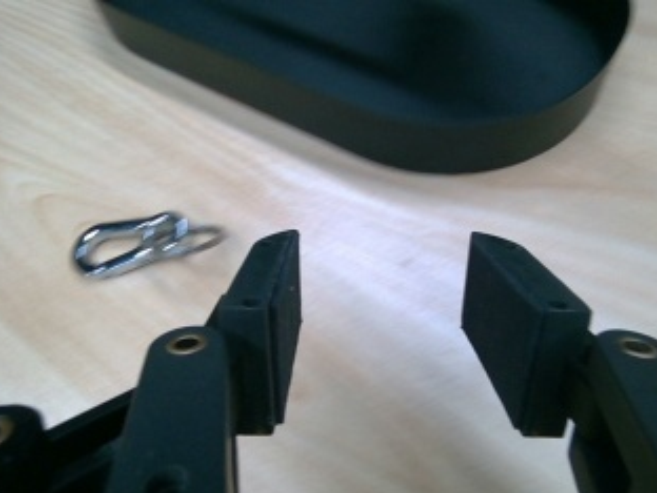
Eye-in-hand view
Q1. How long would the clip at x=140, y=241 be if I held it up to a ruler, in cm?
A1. 5.3 cm

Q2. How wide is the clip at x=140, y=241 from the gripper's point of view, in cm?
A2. 1.8 cm

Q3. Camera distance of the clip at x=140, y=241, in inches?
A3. 7.4 in

